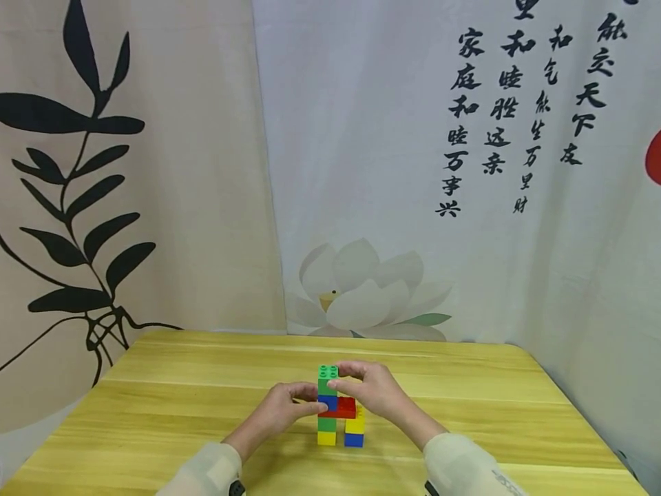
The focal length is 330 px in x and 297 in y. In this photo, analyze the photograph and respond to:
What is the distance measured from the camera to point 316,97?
0.599m

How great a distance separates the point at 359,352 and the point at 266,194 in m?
0.479

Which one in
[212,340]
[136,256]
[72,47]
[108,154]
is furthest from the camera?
[212,340]

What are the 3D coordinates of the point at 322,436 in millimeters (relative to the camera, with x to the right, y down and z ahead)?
(-14, 360, 568)

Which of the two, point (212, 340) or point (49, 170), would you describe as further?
point (212, 340)

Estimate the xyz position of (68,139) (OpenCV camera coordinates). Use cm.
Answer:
(-47.6, -22.0, 57.6)

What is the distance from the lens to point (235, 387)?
0.678 meters

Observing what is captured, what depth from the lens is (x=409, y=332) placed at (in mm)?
866

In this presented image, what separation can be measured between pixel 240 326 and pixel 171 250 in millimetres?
281

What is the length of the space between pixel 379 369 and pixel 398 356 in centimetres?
33.2

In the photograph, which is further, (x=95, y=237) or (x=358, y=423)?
(x=95, y=237)

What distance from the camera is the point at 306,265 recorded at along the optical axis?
0.765m

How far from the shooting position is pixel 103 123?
1.961ft

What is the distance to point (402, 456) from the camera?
561 mm

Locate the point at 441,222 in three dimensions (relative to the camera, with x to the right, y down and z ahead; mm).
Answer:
(237, -61, 721)

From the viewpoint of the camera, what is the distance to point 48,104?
536 mm

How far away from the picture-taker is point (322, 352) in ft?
2.647

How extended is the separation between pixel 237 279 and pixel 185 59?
494 mm

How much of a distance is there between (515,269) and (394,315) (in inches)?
11.85

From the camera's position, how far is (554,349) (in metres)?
0.753

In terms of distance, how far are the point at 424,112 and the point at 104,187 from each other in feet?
2.124

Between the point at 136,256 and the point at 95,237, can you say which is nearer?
the point at 95,237

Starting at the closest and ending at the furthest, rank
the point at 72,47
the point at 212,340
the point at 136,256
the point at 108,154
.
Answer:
the point at 72,47
the point at 108,154
the point at 136,256
the point at 212,340
